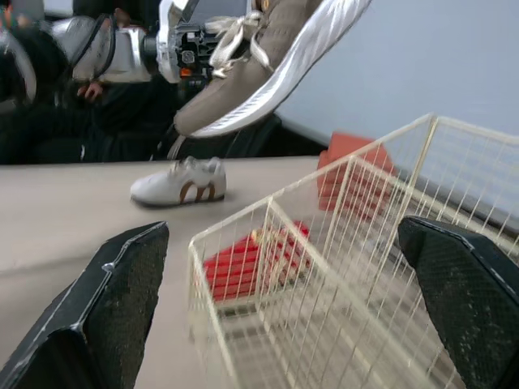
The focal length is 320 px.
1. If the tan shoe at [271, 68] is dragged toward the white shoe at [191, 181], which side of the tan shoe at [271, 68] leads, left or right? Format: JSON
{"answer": "left"}
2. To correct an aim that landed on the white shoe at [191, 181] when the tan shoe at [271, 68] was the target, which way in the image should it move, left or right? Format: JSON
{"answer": "right"}
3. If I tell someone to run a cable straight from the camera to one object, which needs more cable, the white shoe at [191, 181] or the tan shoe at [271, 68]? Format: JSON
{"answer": "the white shoe"}
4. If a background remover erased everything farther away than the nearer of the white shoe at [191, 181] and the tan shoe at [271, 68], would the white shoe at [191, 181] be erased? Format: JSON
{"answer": "yes"}
